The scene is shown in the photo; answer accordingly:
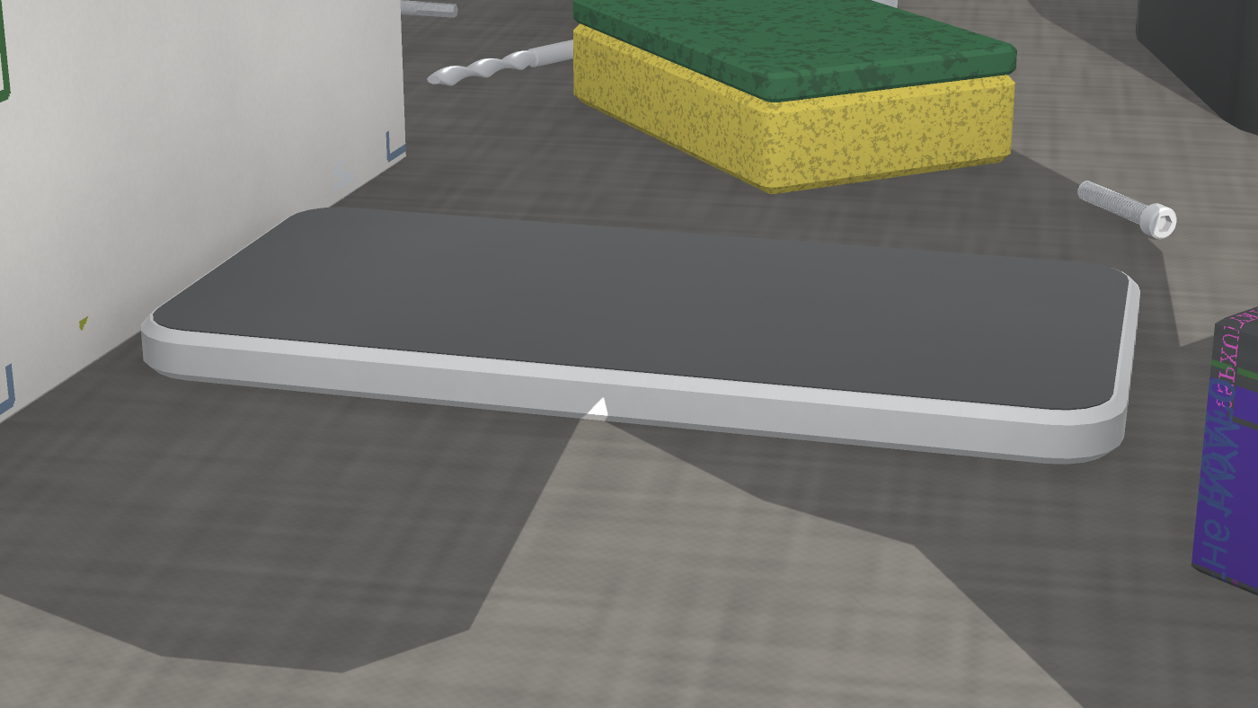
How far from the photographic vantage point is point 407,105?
0.506m

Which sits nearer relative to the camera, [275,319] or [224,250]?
[275,319]

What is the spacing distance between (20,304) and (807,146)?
17.3 centimetres

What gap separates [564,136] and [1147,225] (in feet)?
0.449

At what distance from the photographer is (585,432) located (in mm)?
315

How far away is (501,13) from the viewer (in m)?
0.610

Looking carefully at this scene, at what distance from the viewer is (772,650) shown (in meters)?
0.252

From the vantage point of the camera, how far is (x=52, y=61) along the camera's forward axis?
0.321 meters

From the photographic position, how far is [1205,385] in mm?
333

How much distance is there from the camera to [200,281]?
355 millimetres

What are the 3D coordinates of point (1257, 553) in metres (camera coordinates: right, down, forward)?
(0.077, 0.024, 0.263)

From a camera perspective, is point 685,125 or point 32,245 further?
point 685,125

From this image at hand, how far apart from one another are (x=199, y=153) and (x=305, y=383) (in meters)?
0.061

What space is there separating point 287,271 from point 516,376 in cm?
6.0

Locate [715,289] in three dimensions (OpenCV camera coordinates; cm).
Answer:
(1.4, -1.0, 35.1)

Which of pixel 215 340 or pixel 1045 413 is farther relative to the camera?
pixel 215 340

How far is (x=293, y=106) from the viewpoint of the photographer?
0.403 metres
